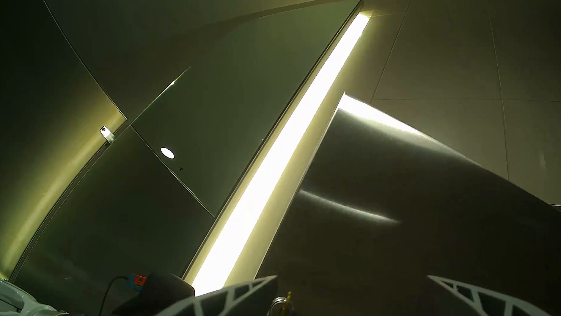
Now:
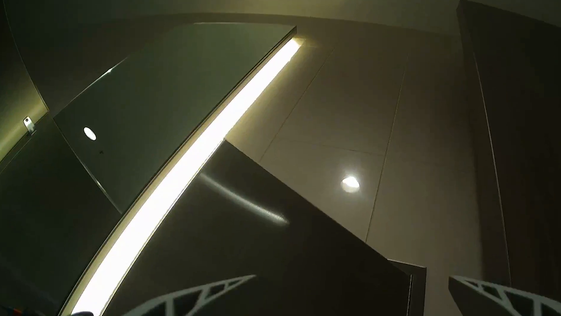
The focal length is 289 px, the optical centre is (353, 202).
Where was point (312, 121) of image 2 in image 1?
[407, 79]
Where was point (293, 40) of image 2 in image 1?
[361, 14]
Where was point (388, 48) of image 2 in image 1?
[462, 2]
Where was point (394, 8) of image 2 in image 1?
out of view
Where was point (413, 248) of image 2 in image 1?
out of view
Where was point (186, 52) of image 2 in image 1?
[257, 44]
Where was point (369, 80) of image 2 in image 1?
[455, 33]
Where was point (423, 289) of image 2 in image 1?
out of view
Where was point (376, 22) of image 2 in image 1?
out of view
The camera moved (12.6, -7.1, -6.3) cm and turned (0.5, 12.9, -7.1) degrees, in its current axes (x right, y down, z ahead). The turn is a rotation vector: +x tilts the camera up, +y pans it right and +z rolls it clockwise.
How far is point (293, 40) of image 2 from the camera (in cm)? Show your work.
Match in image 1: (361, 14)
Lens distortion: too large to triangulate
Depth by eye ~ 113.1 cm
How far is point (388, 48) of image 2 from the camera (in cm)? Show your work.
Match in image 1: (462, 2)
Lens distortion: too large to triangulate
Depth by eye ~ 112.6 cm
